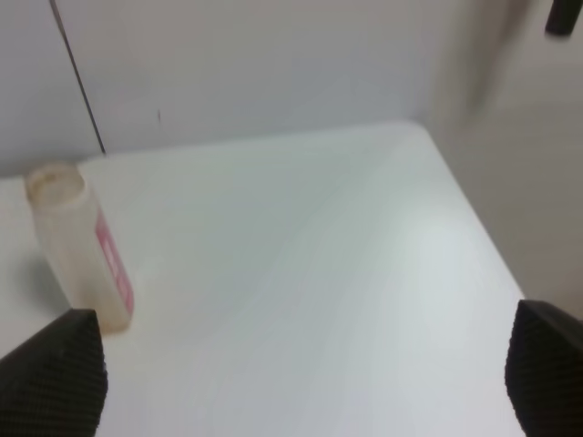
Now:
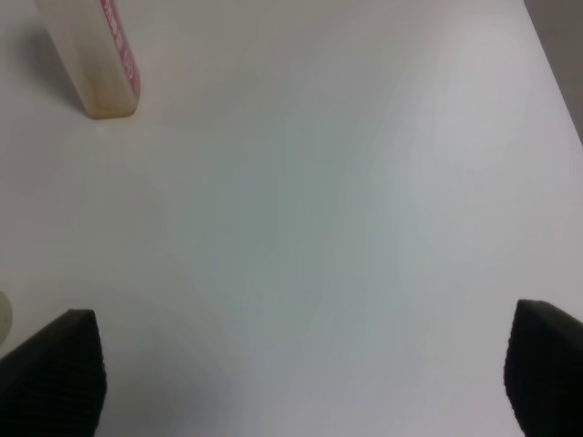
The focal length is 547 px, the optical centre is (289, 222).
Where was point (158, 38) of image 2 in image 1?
[148, 256]
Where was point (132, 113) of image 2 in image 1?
[126, 328]
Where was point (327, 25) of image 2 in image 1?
[297, 231]
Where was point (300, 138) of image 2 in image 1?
[281, 338]
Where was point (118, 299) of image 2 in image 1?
out of view
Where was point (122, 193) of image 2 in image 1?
[115, 410]
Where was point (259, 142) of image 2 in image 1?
[243, 345]
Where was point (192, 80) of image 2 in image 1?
[180, 291]
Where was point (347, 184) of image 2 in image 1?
[328, 380]
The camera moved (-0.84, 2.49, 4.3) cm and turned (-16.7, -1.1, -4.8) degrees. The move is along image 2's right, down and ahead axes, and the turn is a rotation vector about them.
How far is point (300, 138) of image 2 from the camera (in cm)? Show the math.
Match in image 1: (281, 338)
Lens distortion: small
Corrected for the turn = (281, 338) rotated by (16.7, 1.1, 4.8) degrees = (289, 176)
Shift in y = 176 - 138 = 38 px
Pixels from centre = 176 - 222 = -46 px
Depth = (focal length × move down - pixels from centre × move ahead) / shift = (547 × 2.49 - (-46) × 4.3) / 38 = (1362.03 - (-197.8)) / 38 = 1559.83 / 38 = 41.0 cm
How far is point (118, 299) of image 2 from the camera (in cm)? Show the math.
Match in image 1: out of view, so can't triangulate
Depth ≈ 34.9 cm
